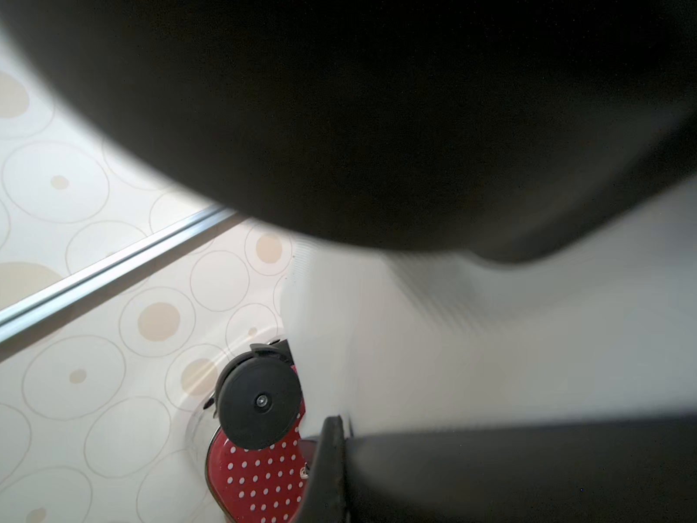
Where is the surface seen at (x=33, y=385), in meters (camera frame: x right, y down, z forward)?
(-0.406, 0.150, 0.388)

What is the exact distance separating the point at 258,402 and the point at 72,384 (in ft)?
1.233

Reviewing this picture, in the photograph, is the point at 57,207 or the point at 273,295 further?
the point at 273,295

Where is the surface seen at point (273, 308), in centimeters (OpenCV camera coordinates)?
(-15.6, 9.1, 61.7)

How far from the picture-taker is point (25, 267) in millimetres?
387

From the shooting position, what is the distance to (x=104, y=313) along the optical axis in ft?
1.434

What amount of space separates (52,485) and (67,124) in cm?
45.7

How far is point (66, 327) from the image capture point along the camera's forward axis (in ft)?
1.345

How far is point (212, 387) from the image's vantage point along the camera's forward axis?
529mm

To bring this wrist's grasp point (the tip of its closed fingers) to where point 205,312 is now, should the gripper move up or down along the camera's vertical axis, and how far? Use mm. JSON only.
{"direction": "down", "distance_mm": 35}

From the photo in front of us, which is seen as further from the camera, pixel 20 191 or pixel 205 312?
pixel 205 312

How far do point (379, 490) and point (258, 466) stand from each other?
404mm

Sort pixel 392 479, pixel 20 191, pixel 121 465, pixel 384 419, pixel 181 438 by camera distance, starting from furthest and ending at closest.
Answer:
pixel 181 438 → pixel 121 465 → pixel 20 191 → pixel 384 419 → pixel 392 479

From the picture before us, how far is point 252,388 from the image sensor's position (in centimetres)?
21.3

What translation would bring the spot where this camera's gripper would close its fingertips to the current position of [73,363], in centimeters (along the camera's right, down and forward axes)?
(-38.1, 8.2, 31.8)

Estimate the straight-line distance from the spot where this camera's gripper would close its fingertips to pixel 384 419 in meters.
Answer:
0.010

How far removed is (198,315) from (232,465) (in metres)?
0.242

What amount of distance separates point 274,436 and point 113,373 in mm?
368

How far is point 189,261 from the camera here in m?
0.513

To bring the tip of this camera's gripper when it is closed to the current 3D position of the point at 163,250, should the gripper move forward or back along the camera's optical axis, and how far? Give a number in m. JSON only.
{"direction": "forward", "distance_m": 0.375}

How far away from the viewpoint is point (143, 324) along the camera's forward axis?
469 millimetres

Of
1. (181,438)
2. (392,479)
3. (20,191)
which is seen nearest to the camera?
(392,479)

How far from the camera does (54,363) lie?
401 millimetres

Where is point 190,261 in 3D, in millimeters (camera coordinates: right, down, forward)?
(-273, 0, 515)

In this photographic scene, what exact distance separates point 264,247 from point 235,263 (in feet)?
0.223

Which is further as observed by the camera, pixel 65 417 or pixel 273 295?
pixel 273 295

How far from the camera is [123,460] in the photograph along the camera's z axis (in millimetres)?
443
